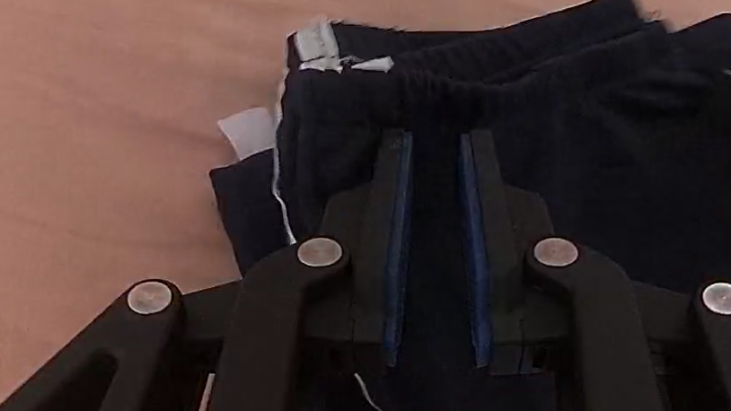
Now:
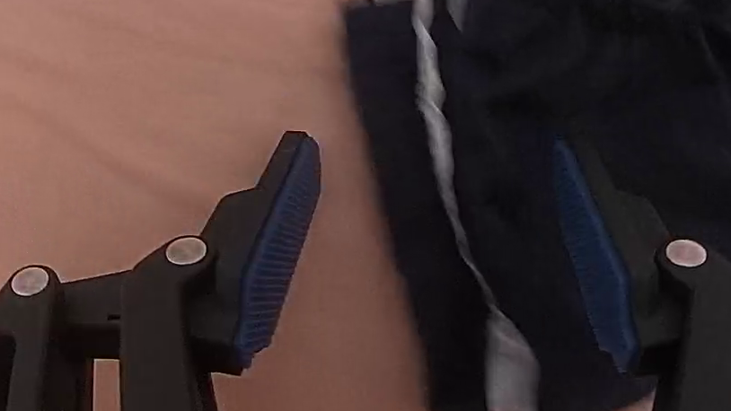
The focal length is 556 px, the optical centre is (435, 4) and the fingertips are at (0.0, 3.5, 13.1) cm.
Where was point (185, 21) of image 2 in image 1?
[69, 204]
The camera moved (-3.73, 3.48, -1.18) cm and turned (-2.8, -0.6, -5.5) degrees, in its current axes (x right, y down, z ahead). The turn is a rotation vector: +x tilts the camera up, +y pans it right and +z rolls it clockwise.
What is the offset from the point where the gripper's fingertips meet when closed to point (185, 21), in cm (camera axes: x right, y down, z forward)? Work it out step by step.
Same point in image 1: (69, 204)
Lens distortion: too large to triangulate
Depth by eye ≈ 13.7 cm
Right of the camera ≈ -6.6 cm
Down from the camera ≈ 0.4 cm
From the fingertips = (right, down, depth) - fingertips = (-6.6, 0.4, 13.7) - (0.0, 3.5, 13.1) = (-6.6, -3.1, 0.6) cm
Would the fingertips close on that exact spot? no
